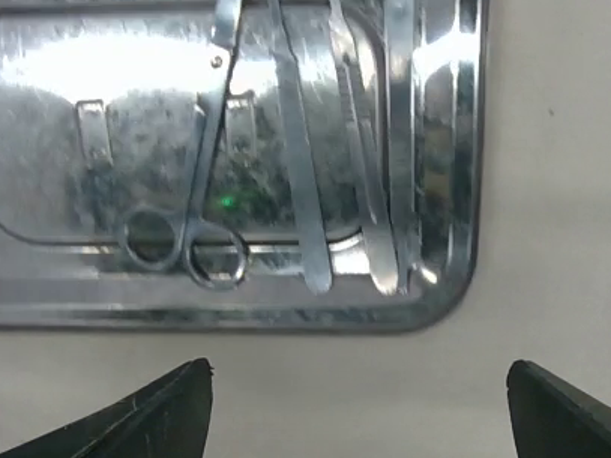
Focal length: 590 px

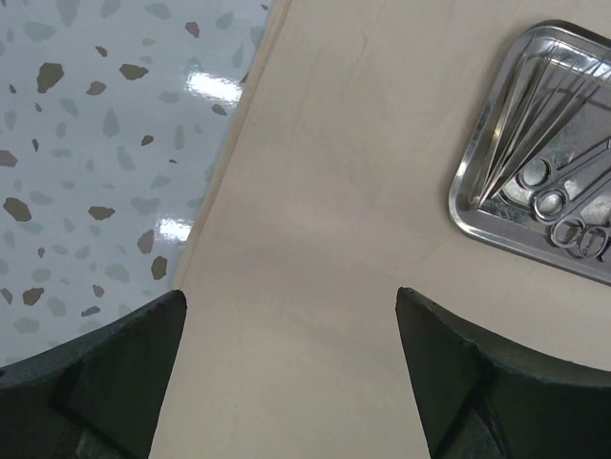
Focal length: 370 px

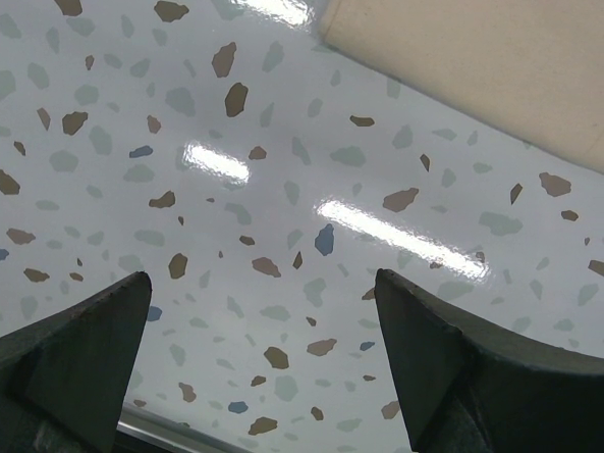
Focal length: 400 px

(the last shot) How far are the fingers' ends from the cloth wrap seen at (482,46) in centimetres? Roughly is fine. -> 17cm.
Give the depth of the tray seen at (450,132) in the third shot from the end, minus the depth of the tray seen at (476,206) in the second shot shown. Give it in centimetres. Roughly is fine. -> -7cm.
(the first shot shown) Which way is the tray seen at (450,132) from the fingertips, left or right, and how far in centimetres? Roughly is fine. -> 3cm right.
